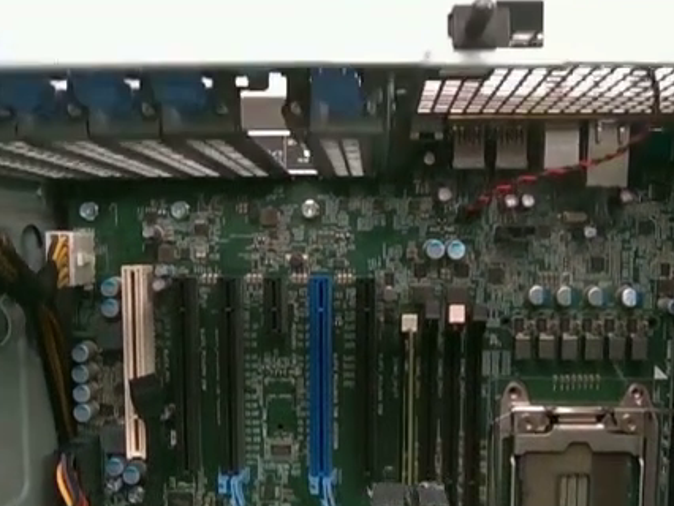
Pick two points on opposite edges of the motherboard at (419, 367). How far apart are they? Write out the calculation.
Real span ≈ 27.2 cm
Edges: (73, 393), (673, 349)
Span in pixels = √((673 - 73)² + (393 - 349)²) = 602 px
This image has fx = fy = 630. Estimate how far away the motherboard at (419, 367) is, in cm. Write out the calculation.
Depth = focal length · real span / span in pixels = 630 · 27.2 / 602 = 28.5 cm
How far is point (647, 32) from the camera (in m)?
0.127
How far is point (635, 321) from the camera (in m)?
0.280
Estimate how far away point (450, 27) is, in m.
0.128
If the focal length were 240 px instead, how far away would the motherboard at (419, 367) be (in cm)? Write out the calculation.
Depth = focal length · real span / span in pixels = 240 · 27.2 / 602 = 10.8 cm
